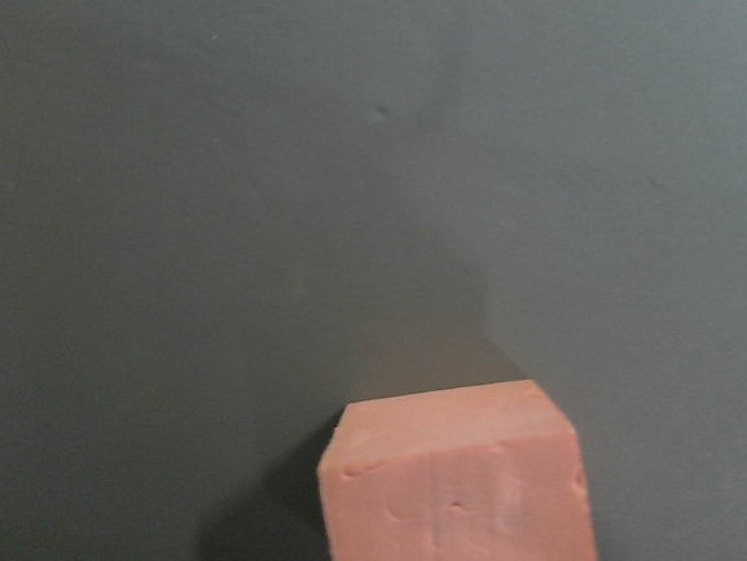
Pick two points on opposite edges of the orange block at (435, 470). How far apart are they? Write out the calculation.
Physical span ≈ 6.4 cm
Edges: (317, 470), (583, 470)
Span in the image = 583 - 317 = 266 px
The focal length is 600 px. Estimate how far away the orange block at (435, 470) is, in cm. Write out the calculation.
Depth = focal length × physical span / span in the image = 600 × 6.4 / 266 = 14.4 cm
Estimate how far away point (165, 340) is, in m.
0.199
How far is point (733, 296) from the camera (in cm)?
19.9
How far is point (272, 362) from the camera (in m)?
0.199
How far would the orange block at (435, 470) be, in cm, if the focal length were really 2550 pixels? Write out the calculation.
Depth = focal length × physical span / span in the image = 2550 × 6.4 / 266 = 61.4 cm
